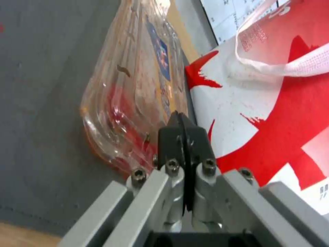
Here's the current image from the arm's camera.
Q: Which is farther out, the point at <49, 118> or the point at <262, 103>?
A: The point at <262, 103>
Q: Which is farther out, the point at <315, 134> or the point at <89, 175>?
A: The point at <315, 134>
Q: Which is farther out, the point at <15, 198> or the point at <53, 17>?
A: The point at <53, 17>
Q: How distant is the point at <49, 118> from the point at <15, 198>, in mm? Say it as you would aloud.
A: Thirty-four millimetres
